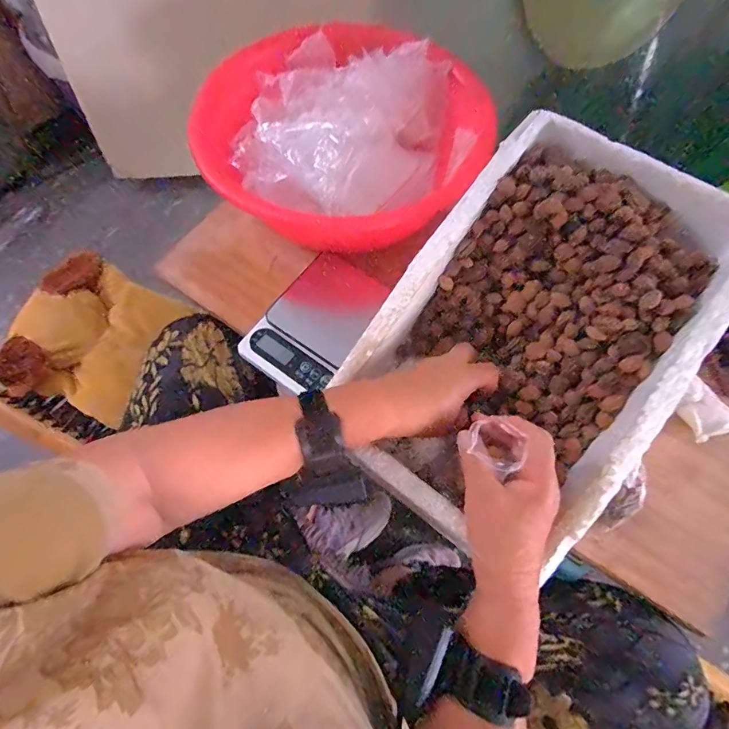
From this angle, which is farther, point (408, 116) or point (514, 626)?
point (408, 116)

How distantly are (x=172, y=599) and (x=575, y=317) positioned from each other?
0.417 metres

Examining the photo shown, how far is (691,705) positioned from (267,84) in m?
0.823

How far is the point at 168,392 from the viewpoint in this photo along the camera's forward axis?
0.490 meters

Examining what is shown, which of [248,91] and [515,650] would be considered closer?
[515,650]

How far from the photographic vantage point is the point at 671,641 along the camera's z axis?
397mm

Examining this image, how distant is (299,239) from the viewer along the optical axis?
1.628 ft

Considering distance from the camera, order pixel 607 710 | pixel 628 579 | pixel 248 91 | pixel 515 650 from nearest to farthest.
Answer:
1. pixel 515 650
2. pixel 607 710
3. pixel 628 579
4. pixel 248 91

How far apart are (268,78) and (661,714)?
82.1 cm

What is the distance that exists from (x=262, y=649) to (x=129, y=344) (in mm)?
496

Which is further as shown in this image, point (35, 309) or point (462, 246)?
point (35, 309)

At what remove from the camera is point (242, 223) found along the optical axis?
0.600m

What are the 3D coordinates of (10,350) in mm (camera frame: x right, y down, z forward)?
(-514, -20, 607)

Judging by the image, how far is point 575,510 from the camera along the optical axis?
0.368 m

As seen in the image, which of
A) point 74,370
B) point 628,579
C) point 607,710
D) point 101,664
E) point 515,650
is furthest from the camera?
point 74,370

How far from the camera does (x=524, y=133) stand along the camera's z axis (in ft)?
1.439

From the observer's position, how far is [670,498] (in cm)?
46.6

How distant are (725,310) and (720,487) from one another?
0.214 meters

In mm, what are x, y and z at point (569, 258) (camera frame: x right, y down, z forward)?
(207, -107, 421)

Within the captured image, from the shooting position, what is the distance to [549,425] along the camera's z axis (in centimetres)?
43.9

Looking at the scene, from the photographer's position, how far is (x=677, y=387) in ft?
1.210

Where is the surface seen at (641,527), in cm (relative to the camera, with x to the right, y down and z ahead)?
(30.5, 18.0, 46.1)

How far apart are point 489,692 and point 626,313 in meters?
0.344
